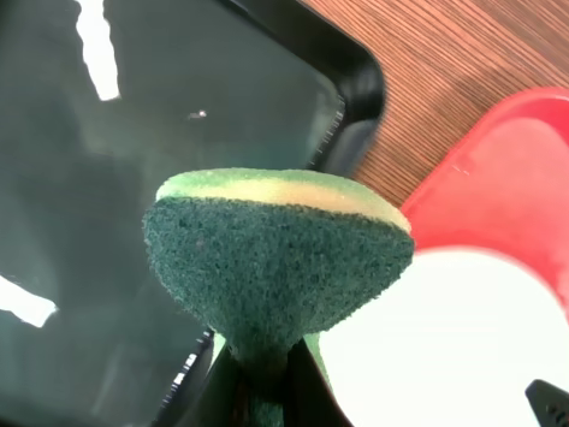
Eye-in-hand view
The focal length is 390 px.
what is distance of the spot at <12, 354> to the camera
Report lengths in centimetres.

20.5 cm

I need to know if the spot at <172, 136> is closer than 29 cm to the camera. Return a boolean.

true

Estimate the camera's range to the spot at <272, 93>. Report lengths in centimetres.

20.1 cm

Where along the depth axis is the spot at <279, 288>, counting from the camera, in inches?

2.8 in

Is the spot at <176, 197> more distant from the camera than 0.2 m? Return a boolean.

false

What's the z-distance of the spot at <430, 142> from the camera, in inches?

8.8 in

